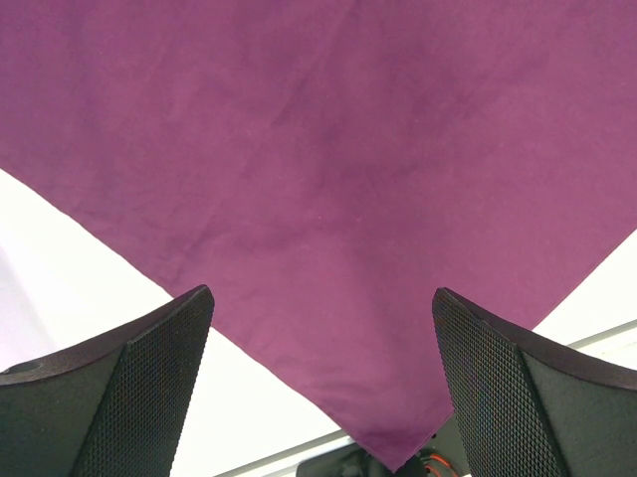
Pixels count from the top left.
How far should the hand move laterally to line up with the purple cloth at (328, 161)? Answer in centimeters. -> 0.3 centimetres to the right
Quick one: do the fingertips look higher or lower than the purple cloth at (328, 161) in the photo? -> lower
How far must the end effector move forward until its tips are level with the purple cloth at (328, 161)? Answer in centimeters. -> 19.4 centimetres
